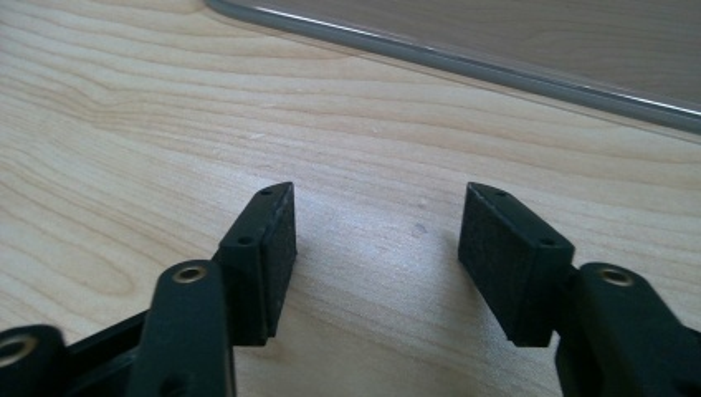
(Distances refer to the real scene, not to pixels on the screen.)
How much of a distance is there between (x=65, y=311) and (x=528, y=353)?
12.8cm

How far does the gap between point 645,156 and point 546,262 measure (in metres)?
0.092

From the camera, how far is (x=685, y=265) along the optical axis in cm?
10.5

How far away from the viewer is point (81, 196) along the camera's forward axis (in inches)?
4.71

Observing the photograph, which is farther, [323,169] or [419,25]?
[419,25]

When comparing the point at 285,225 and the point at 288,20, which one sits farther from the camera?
the point at 288,20

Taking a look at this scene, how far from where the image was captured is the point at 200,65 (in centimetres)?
15.1

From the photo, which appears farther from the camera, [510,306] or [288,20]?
[288,20]

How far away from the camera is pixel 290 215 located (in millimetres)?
87

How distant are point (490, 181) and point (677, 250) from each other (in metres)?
0.057

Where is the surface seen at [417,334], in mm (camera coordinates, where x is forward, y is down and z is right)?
(96, 37, 18)

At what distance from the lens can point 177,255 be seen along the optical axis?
0.109 m

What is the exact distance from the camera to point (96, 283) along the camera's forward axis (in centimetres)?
10.5

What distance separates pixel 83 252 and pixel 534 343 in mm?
125

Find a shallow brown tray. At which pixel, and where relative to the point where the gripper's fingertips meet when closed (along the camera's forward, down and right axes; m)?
(496, 32), offset (0.043, -0.079, 0.055)

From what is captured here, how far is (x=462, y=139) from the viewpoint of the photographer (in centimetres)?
12.9

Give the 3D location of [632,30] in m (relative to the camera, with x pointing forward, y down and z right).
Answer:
(0.155, -0.073, 0.123)

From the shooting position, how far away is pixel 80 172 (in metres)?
0.124
